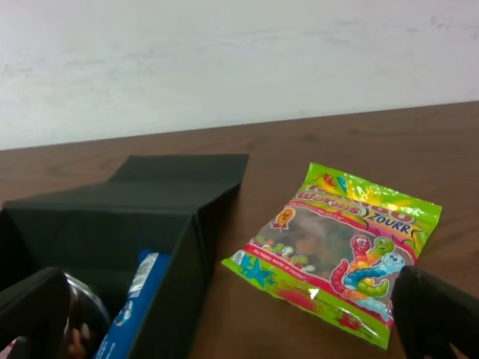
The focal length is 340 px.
Distance from the fingertips to the box at pixel 78,229: 26.8 cm.
In the photo, the gummy bag at pixel 325,257 is found to the right of the gripper.
Along the tool axis, the gummy bag at pixel 325,257 sits beyond the tool tip by 15.8 cm.
